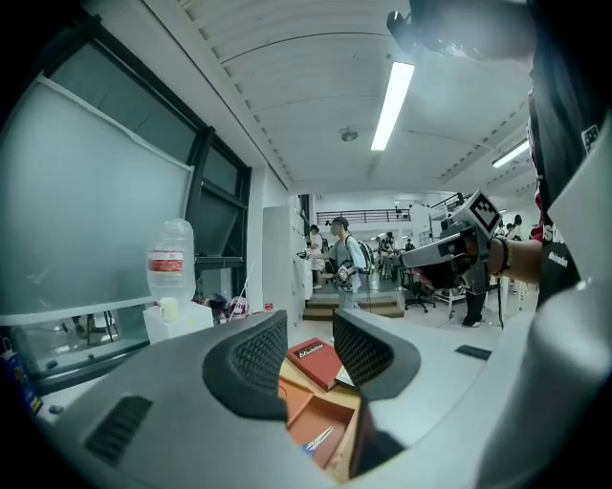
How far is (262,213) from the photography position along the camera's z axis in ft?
6.56

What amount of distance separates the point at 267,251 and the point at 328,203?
4.74m

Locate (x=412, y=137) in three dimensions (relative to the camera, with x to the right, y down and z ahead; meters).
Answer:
(1.554, -1.561, 1.555)

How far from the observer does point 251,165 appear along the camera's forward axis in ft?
6.79

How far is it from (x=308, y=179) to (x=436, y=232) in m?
3.27

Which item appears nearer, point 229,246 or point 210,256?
point 210,256

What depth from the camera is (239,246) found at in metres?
1.94

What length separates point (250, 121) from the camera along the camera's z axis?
1.41m

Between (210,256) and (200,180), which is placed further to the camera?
(210,256)

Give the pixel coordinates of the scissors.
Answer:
[319, 439]

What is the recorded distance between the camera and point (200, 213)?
4.416ft

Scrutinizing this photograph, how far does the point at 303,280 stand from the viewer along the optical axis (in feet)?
8.22

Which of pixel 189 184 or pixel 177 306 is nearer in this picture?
pixel 177 306

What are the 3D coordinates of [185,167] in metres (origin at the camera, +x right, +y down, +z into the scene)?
(-1.157, -0.717, 1.037)

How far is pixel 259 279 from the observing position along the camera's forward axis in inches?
75.20

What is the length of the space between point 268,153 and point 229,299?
2.33 metres

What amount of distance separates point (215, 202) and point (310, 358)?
177.0cm

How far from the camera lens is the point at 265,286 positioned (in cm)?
189.9
